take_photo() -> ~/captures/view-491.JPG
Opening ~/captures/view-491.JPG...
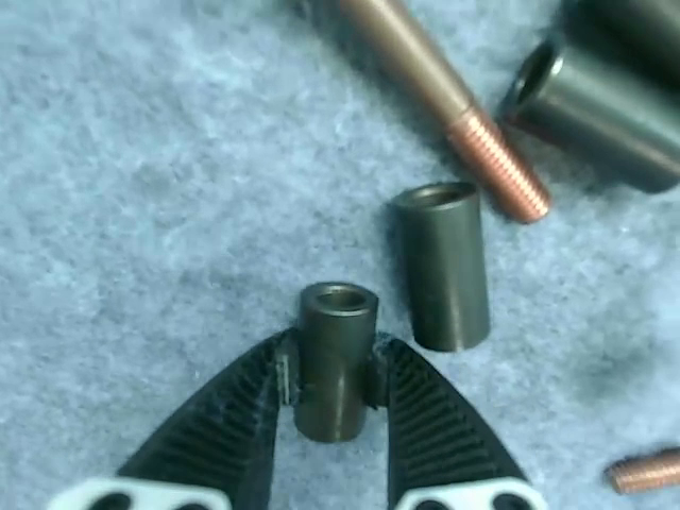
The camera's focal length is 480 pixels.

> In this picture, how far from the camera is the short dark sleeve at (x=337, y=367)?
~11.0cm.
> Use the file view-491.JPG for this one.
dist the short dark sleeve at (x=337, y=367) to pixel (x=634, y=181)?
~7.2cm.
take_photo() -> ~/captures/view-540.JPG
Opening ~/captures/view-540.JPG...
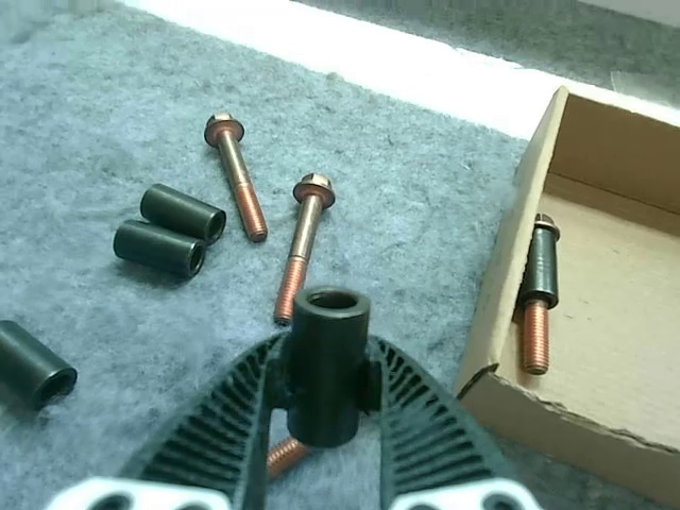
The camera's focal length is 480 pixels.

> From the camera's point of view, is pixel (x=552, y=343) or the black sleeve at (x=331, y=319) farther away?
Pixel (x=552, y=343).
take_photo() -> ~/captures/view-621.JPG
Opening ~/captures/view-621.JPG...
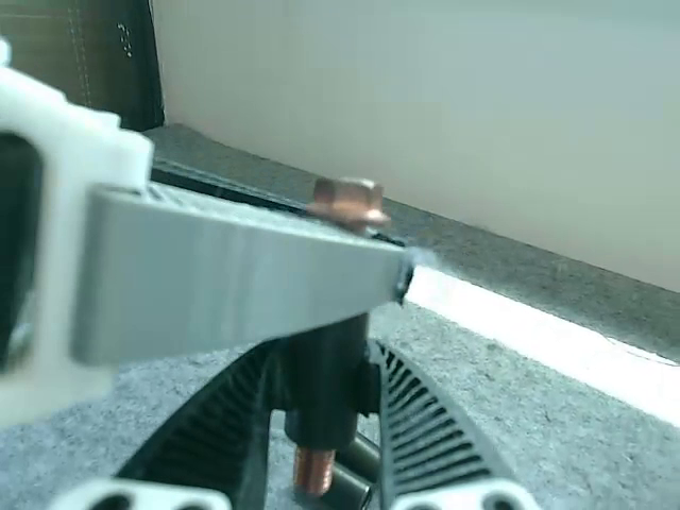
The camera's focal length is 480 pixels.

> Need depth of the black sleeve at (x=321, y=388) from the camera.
~11.5cm.
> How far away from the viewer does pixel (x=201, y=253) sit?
~6.6cm.
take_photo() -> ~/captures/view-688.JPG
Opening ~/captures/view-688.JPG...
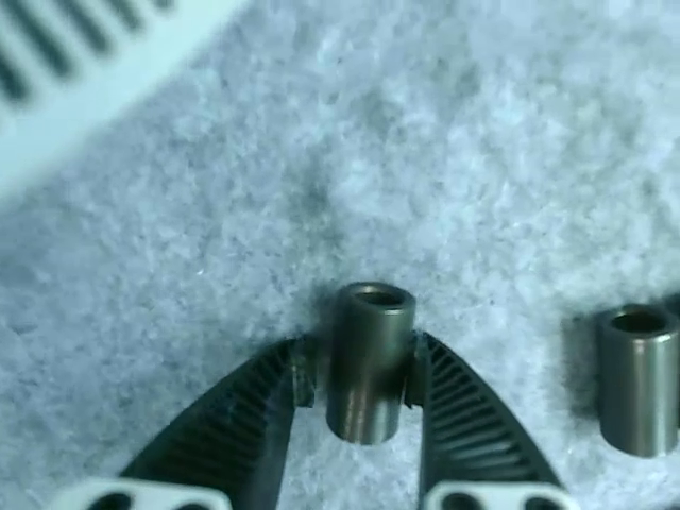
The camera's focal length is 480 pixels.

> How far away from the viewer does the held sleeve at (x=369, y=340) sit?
~9.9cm.
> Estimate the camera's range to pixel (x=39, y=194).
~10.4cm.
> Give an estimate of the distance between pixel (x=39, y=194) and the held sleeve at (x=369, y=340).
~7.7cm.
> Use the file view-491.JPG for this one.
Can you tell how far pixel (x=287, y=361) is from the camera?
~11.0cm.
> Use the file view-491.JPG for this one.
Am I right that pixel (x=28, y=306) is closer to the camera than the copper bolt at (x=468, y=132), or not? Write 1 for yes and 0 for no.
0
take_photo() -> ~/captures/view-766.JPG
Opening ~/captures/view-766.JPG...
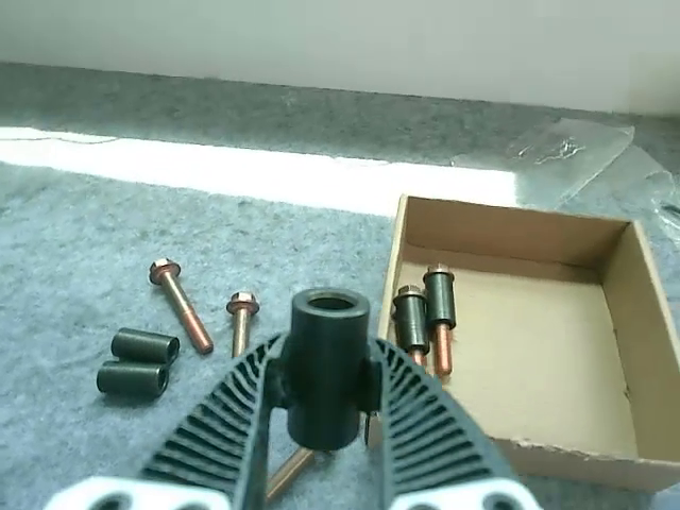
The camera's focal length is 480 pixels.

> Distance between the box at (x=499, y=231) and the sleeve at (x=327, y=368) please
~24.2cm.
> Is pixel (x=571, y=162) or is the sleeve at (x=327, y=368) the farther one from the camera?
Pixel (x=571, y=162).
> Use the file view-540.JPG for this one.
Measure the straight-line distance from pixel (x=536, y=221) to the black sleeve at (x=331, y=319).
~14.2cm.
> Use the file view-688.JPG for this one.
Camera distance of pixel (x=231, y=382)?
~10.0cm.
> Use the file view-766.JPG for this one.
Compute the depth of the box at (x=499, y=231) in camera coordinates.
~32.7cm.
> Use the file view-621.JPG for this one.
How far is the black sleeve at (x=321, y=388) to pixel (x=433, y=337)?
~24.1cm.
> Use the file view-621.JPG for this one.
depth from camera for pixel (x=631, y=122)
~39.4cm.
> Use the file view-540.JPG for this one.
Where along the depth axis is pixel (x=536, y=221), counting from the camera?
~21.8cm.
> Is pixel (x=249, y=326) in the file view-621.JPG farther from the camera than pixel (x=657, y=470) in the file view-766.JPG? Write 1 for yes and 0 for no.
0
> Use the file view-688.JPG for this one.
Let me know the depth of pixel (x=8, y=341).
~11.3cm.
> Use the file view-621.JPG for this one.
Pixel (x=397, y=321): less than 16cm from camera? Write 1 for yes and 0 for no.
0
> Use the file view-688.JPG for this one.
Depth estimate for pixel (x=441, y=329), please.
~12.0cm.
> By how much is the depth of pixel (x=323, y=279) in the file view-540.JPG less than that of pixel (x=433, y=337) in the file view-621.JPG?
12.9cm.
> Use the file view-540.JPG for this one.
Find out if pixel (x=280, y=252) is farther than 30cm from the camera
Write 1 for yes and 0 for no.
0
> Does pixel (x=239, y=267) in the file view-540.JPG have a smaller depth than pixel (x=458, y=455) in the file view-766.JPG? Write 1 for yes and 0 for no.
0
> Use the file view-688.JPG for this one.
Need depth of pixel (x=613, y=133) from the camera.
~10.8cm.
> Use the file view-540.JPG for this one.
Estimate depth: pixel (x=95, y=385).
~18.0cm.
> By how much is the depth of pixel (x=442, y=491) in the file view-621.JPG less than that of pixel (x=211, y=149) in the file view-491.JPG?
2.9cm.
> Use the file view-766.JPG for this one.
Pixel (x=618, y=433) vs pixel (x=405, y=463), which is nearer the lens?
Pixel (x=405, y=463).
